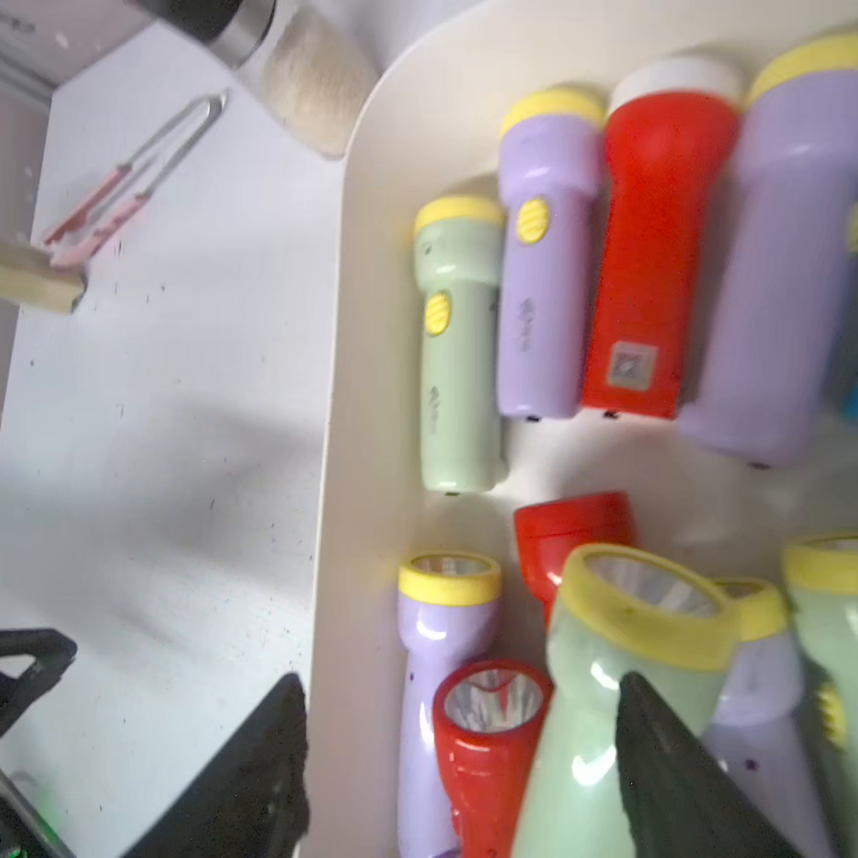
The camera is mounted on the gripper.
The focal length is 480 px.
L/R offset from the jaws to the red flashlight near (492, 698) - right by 0.010 meters
remaining stroke from fingertips to the red flashlight near (492, 698) - 0.057 meters
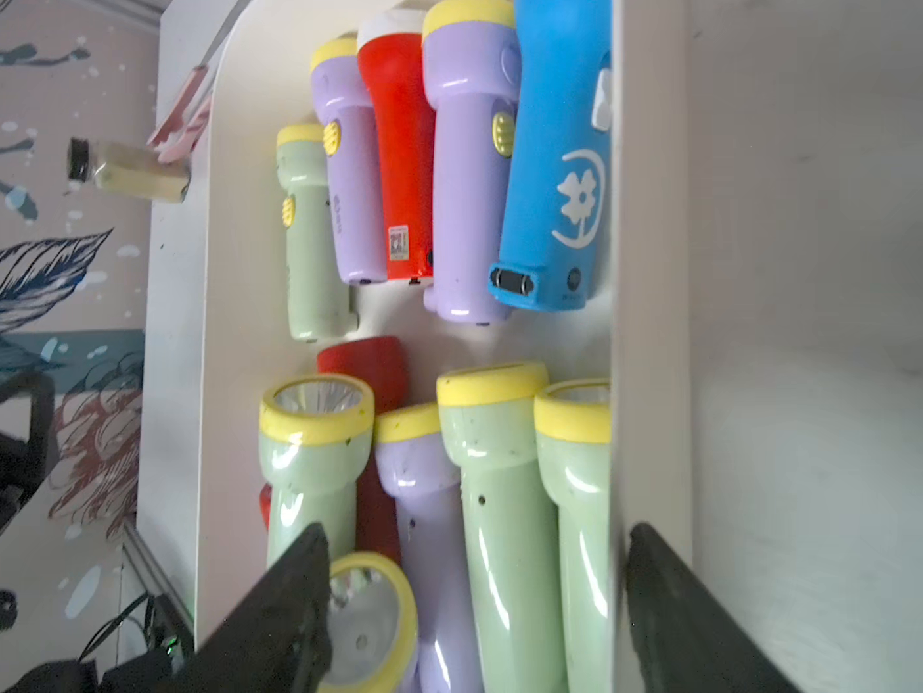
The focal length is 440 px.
L/R offset from the jaws to the red flashlight near (391, 70) - left by 0.040 meters
remaining stroke from fingertips to the red flashlight near (391, 70) - 0.153 meters
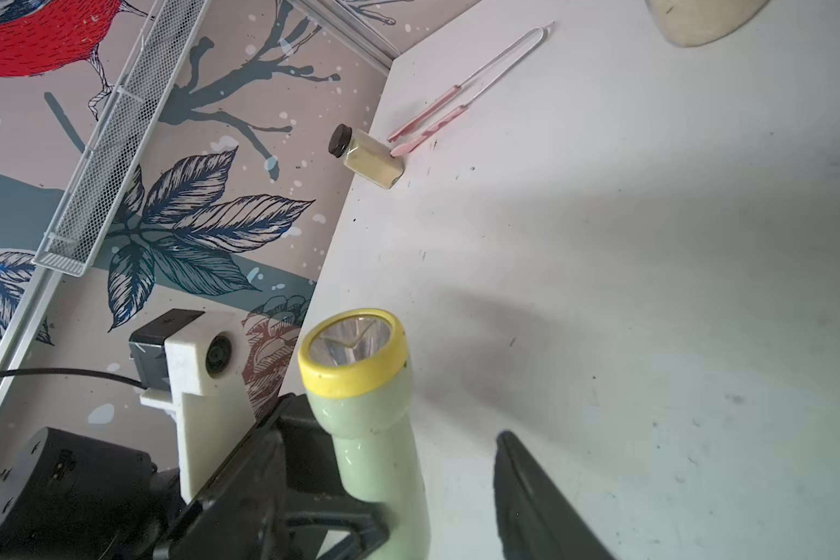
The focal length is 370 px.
L/R offset from the jaws to the small spice jar near (354, 146) - left by 0.052 meters
remaining stroke from fingertips to the small spice jar near (354, 146) - 0.437 meters
